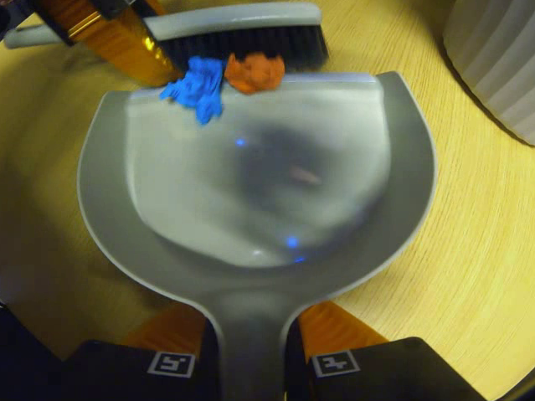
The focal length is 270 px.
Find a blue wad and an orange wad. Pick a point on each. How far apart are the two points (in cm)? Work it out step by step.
Blue wad: pixel (197, 89), depth ≈ 16.8 cm
Orange wad: pixel (254, 71), depth ≈ 15.5 cm
Offset in the image plane ≈ 3.9 cm
Depth offset = 16.8 - 15.5 = 1.3 cm
Total distance = sqrt(offset in the image plane^2 + depth offset^2) = sqrt(3.9^2 + 1.3^2) = 4.1 cm
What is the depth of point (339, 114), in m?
0.164
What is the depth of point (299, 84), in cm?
16.9
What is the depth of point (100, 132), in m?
0.154
